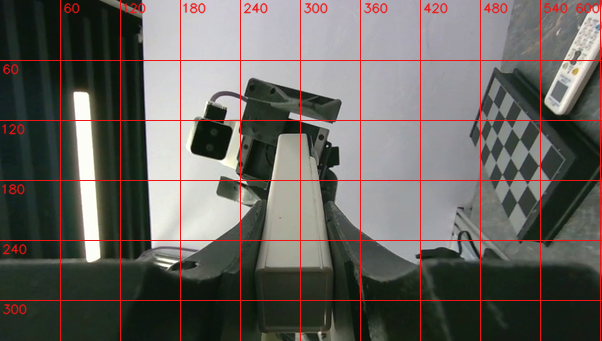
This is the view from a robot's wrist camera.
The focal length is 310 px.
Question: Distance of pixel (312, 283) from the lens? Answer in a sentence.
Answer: Pixel (312, 283) sits about 3.7 in away.

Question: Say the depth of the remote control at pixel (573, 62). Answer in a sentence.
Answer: It's about 15.7 in away.

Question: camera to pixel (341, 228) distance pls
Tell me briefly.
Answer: Roughly 4.1 in from the viewpoint.

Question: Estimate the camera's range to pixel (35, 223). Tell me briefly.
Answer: Maybe 80.7 in.

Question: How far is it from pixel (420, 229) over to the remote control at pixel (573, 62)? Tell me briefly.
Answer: About 21.4 in, straight-line.

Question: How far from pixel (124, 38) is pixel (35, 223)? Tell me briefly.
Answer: Estimated: 62.4 in.

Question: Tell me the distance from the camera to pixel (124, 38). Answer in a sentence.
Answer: Pixel (124, 38) sits about 100.9 in away.

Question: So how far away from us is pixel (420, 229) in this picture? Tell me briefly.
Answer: Around 33.4 in.

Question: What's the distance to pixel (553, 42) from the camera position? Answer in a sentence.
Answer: It's roughly 19.2 in from the lens.

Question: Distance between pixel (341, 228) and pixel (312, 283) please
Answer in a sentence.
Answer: It comes to 0.8 in.

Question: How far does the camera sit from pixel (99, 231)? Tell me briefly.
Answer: Somewhere near 96.6 in.

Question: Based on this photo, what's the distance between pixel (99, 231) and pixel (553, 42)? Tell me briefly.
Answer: Estimated: 114.3 in.

